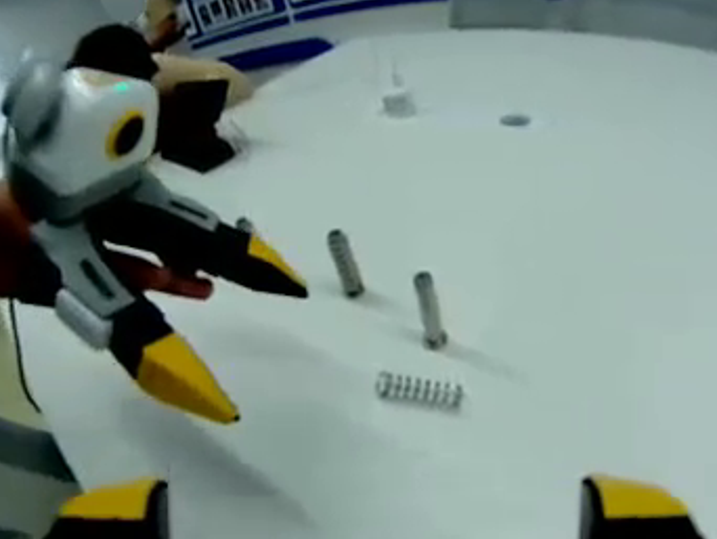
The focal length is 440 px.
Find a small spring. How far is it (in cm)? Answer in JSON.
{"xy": [395, 386], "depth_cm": 26.8}
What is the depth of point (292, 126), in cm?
68.4
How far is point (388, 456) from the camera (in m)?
0.24
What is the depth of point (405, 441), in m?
0.24
